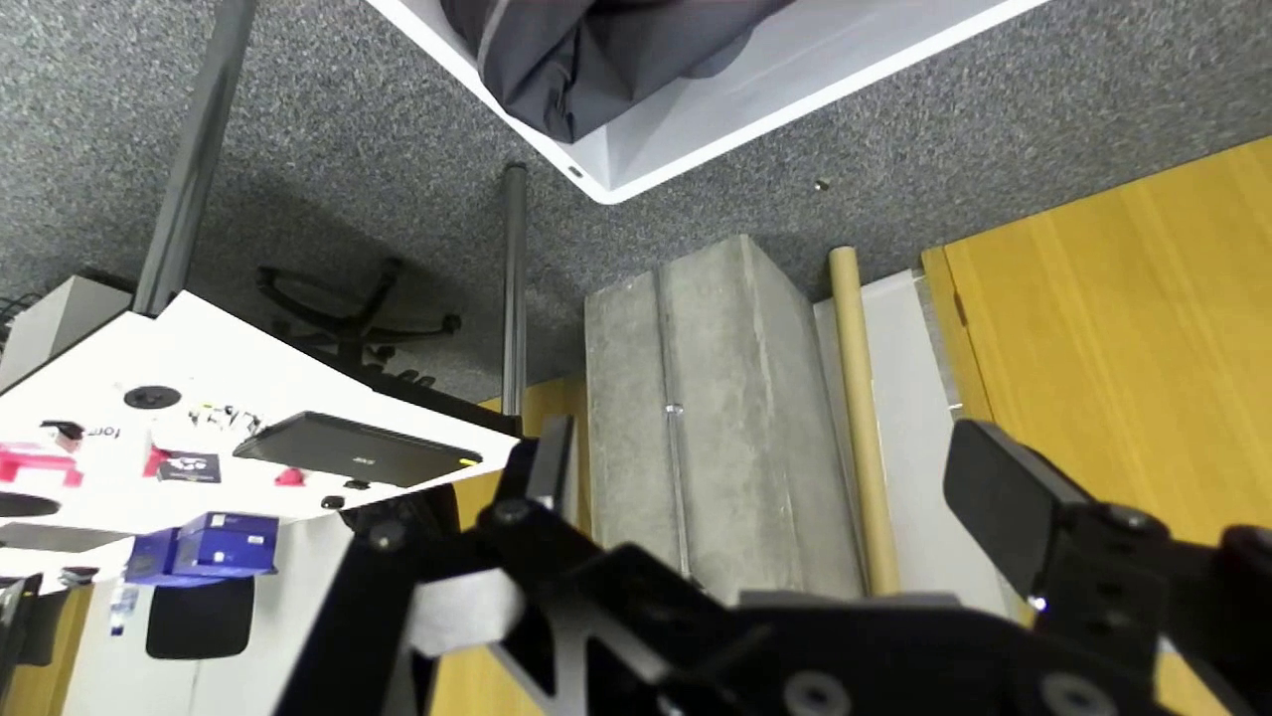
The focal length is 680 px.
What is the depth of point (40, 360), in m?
1.86
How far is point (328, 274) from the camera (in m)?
2.05
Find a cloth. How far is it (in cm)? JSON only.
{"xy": [617, 60], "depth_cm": 46.3}
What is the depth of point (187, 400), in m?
1.01
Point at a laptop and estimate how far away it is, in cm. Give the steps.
Position in the image: (359, 449)
Edge pixels: (261, 431), (453, 472)
Size in pixels = sqrt((453 - 261)**2 + (472 - 431)**2) = 196 px
True size ~ 37.1 cm
Distance = focal length * true size / size in pixels = 680 * 37.1 / 196 = 128.7 cm
